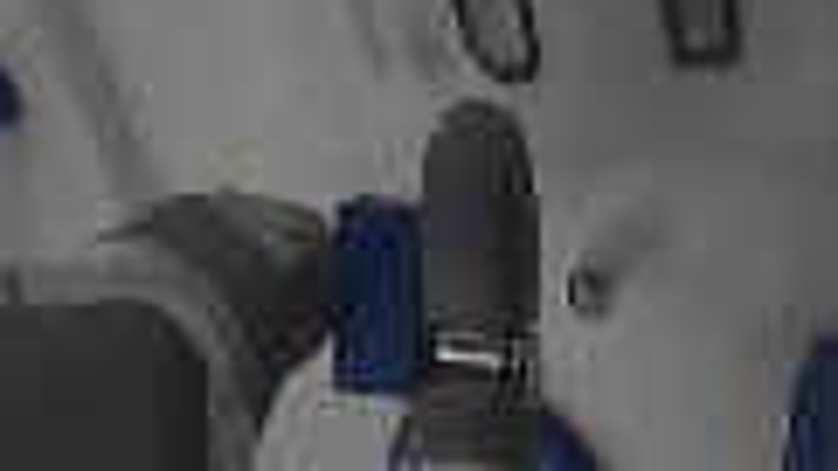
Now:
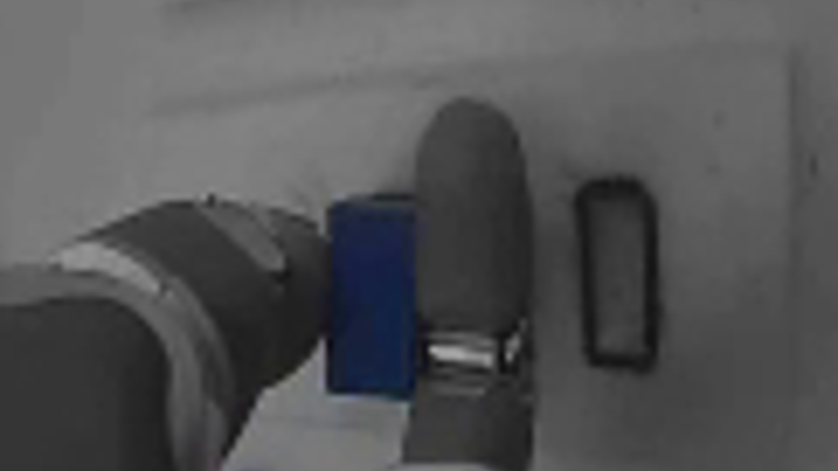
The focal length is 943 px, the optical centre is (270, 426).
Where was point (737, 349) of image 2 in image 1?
[815, 36]
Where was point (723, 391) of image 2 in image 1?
[806, 76]
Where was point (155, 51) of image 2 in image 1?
out of view
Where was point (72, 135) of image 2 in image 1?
out of view
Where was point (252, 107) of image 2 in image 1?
out of view
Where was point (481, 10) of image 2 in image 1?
out of view
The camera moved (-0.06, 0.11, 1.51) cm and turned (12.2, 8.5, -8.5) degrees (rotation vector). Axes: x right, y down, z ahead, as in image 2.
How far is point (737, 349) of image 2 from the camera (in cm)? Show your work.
Same point in image 1: (815, 36)
Lens distortion: too large to triangulate
Depth ≈ 12.7 cm
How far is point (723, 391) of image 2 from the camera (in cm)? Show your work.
Same point in image 1: (806, 76)
Lens distortion: too large to triangulate
Depth ≈ 13.0 cm
